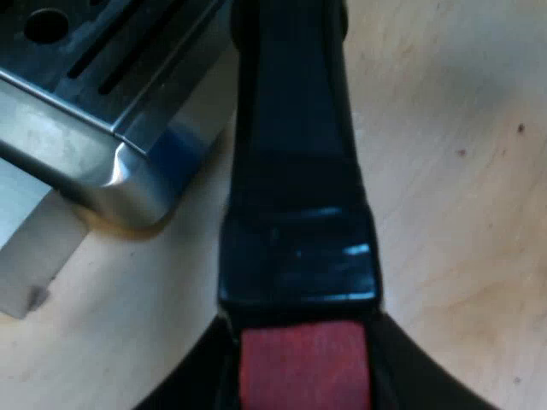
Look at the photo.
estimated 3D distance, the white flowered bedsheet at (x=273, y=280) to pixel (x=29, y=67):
not in view
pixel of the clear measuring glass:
not found
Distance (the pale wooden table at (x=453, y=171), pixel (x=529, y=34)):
11.3 cm
